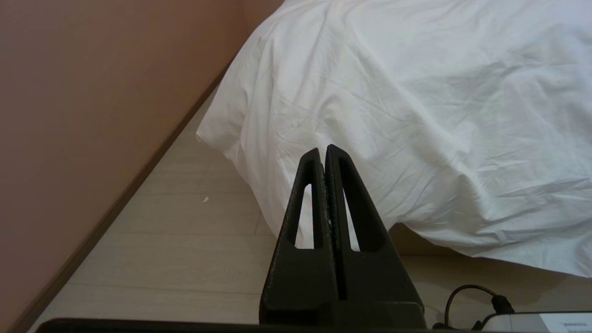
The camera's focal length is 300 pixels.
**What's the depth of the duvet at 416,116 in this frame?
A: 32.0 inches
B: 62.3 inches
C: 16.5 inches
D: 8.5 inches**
C: 16.5 inches

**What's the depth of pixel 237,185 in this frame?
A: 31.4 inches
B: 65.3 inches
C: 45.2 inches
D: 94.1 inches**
C: 45.2 inches

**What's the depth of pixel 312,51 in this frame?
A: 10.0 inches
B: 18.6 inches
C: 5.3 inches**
B: 18.6 inches

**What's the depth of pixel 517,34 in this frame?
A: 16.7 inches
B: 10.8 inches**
A: 16.7 inches

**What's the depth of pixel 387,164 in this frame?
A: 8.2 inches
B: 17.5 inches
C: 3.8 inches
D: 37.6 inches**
B: 17.5 inches

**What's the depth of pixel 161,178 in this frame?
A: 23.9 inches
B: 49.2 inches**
B: 49.2 inches

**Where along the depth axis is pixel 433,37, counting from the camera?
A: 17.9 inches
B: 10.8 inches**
A: 17.9 inches

